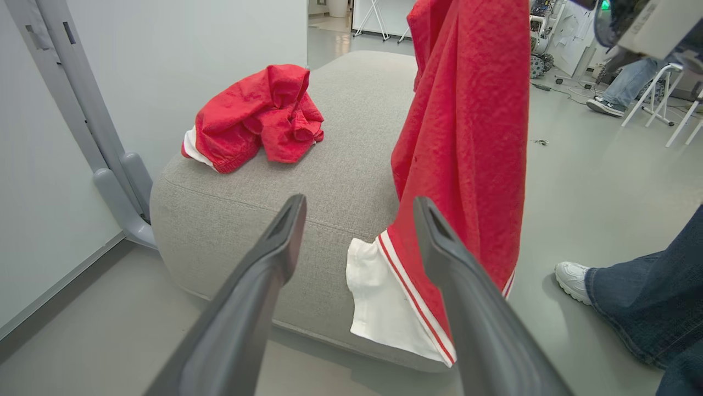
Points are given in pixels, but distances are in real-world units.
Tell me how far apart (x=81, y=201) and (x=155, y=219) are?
10.11 inches

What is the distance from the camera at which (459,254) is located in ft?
0.255

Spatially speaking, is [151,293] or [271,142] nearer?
[271,142]

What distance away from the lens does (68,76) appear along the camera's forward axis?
0.446 m

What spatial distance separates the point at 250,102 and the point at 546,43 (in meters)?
3.957

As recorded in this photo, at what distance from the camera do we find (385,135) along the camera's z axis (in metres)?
0.475

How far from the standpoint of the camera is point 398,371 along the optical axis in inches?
19.61

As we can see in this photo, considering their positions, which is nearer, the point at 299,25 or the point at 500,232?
the point at 500,232

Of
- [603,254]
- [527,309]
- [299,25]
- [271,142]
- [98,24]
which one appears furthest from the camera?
[299,25]

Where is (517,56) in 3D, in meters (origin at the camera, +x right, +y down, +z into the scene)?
(0.118, -0.094, 0.187)

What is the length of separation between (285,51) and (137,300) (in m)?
1.007

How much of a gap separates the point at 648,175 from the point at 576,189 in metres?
0.592

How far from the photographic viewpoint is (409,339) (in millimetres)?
285

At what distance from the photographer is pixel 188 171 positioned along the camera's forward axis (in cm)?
39.1

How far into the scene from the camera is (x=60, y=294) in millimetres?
536

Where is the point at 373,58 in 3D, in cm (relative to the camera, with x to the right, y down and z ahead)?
(8.2, -48.6, 99.5)

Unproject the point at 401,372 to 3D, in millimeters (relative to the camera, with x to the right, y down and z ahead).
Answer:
(94, 348, 497)

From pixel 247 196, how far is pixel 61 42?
447mm

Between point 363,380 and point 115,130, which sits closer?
point 363,380

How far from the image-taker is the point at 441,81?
0.690 feet

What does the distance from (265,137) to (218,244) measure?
0.163 m

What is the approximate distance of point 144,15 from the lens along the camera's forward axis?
0.544 metres

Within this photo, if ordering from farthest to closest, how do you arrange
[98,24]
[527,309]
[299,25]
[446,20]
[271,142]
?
[299,25] → [527,309] → [98,24] → [271,142] → [446,20]
